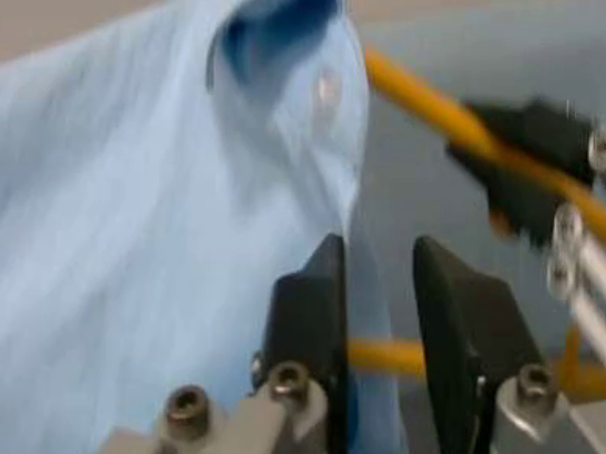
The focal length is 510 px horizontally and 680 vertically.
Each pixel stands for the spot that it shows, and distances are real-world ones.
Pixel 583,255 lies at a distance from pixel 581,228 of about 0.008 m.
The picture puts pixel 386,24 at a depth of 0.650 m.
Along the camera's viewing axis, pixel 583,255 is 0.167 m out.
